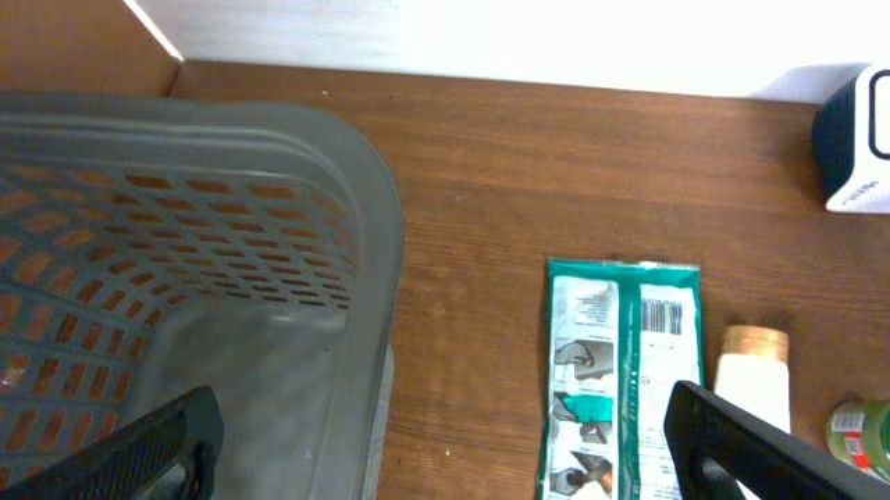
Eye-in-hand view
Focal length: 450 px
### Where does the barcode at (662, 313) lie, in mm, relative to the point between the gripper's closed fingertips? Use camera axes x right, y down, z forward.
(201, 24, 322)

### Describe the packet's position with the gripper's fingertips as the reference point: three values x, y, z in mm, camera axes x right, y down, z forward.
(170, 18, 328)

